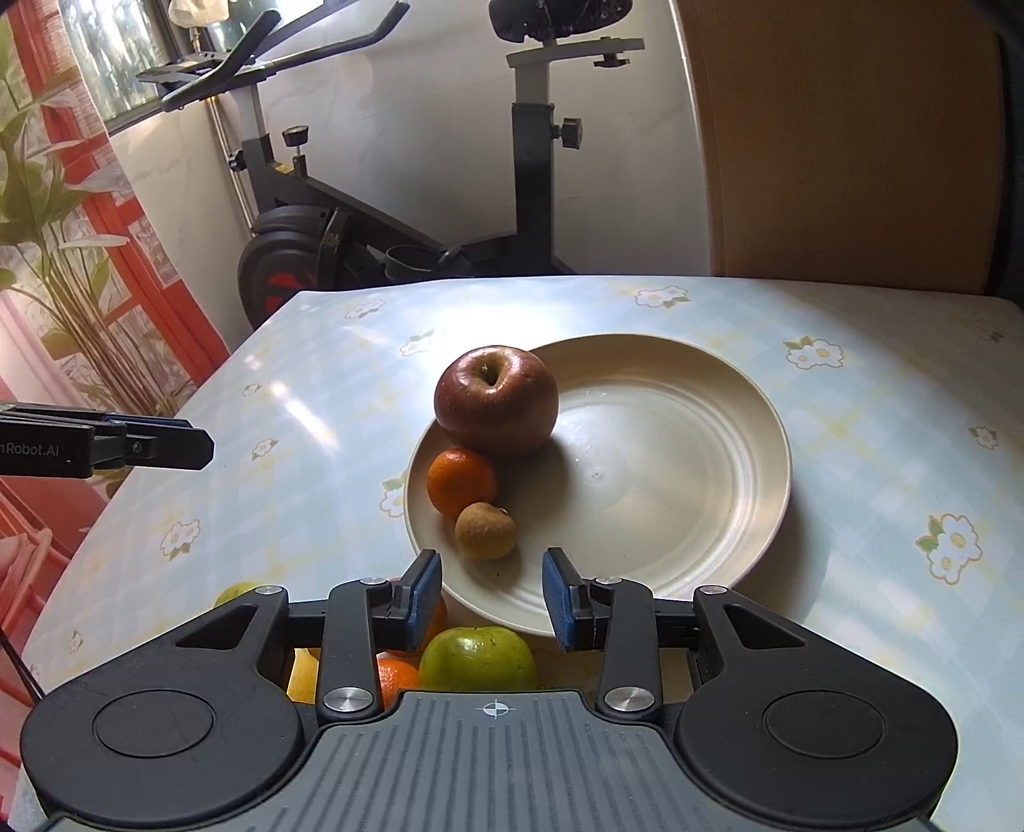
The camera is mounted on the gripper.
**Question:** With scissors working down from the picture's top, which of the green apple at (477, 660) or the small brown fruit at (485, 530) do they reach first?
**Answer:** The small brown fruit

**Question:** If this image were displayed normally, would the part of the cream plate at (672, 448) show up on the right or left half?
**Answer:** Right

